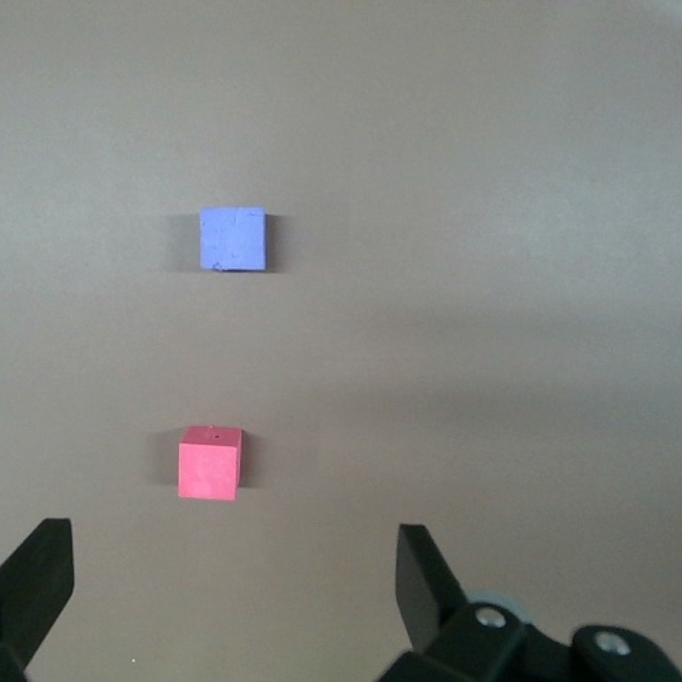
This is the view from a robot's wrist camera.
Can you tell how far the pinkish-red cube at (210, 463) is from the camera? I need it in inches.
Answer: ~22.3 in
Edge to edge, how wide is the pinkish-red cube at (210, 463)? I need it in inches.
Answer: ~2.6 in
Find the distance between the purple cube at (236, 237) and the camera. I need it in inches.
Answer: ~20.9 in
